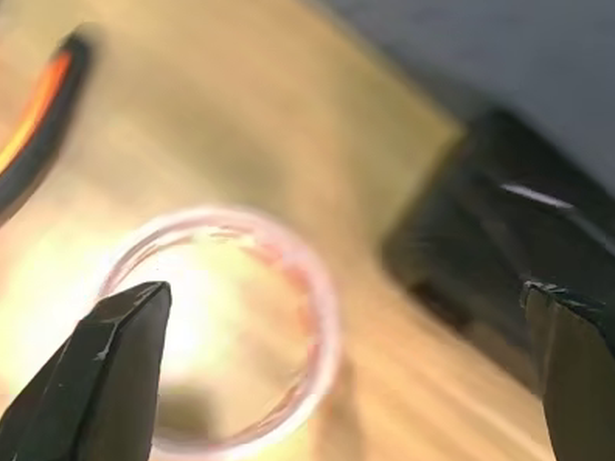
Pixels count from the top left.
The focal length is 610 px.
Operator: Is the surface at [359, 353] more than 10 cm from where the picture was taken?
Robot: Yes
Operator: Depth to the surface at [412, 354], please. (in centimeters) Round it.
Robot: ~24 cm
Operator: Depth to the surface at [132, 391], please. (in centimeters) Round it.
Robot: ~10 cm
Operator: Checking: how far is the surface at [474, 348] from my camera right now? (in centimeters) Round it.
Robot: ~25 cm
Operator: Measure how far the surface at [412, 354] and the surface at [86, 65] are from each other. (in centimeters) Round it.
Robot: ~16 cm
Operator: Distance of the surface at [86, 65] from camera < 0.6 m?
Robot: Yes
